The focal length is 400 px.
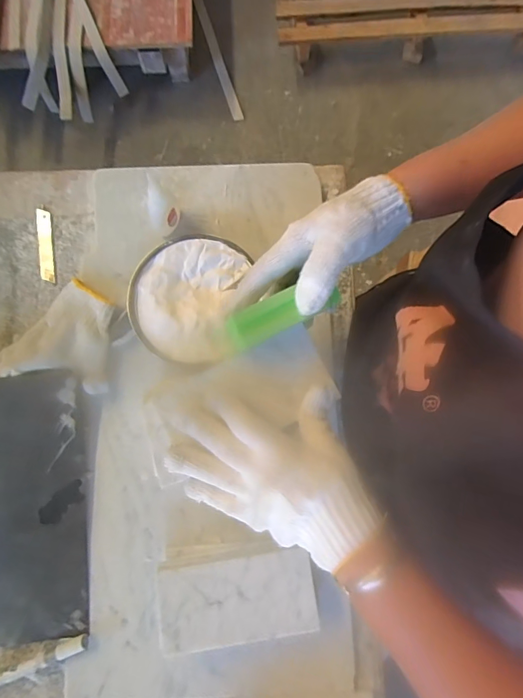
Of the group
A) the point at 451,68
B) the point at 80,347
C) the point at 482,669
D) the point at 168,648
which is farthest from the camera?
the point at 451,68

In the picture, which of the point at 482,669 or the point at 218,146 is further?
the point at 218,146

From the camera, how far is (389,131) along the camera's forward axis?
142.3cm

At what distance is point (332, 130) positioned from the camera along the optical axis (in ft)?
4.631

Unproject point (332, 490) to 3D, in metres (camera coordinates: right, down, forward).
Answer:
(0.053, 0.106, 0.299)

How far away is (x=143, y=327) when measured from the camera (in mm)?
435

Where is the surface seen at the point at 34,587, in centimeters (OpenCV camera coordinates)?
(-23.5, 24.7, 41.2)

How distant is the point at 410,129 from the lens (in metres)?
1.434

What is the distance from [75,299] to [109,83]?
1.310 m

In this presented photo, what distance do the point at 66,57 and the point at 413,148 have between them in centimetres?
121.4

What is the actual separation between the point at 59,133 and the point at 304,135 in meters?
0.838

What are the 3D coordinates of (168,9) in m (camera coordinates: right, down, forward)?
(-0.307, -1.117, 1.313)

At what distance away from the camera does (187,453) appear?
0.330 meters

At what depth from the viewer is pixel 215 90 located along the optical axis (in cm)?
145.1

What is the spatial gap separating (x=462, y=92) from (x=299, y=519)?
5.580 feet

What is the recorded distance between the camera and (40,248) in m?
0.501

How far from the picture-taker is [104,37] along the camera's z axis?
1269 millimetres

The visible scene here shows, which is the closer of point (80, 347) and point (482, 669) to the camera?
point (482, 669)

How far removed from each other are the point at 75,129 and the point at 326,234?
1412mm

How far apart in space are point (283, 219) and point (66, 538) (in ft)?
1.423

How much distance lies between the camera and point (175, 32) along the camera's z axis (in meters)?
1.255

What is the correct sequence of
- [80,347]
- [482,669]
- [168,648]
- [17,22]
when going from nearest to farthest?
[482,669]
[168,648]
[80,347]
[17,22]

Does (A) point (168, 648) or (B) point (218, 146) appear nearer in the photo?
(A) point (168, 648)
